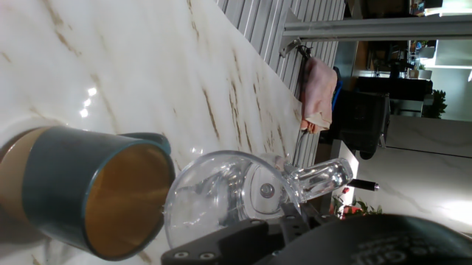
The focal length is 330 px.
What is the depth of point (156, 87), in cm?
38.2
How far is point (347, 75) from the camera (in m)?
4.168
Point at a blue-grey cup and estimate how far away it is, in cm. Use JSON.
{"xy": [85, 179], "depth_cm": 19.7}
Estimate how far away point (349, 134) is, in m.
2.611
